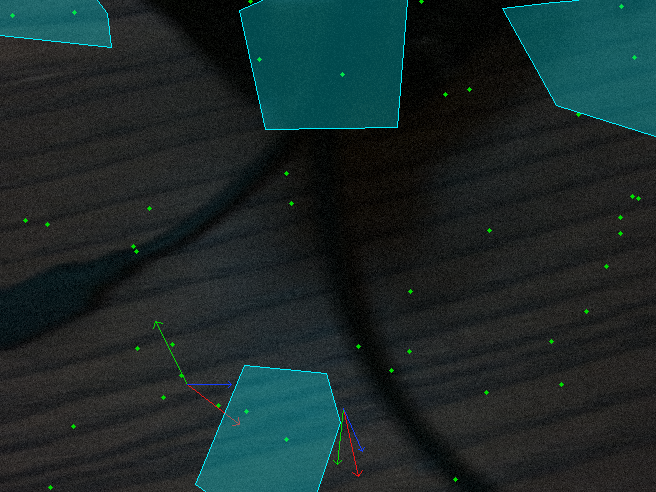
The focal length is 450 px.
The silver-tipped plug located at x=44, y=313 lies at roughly 4 inches from the camera.
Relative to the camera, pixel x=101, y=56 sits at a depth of 4 inches.
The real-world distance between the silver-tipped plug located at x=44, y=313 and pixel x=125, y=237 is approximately 1 inch.
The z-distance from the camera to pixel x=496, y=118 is 4 inches.
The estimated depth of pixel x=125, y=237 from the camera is 4 inches.
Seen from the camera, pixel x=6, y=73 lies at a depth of 4 inches.
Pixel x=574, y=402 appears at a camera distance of 4 inches.
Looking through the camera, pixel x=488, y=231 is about 4 inches away.
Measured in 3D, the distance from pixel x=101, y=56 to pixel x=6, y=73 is 1 inch.
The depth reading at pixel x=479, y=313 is 4 inches.
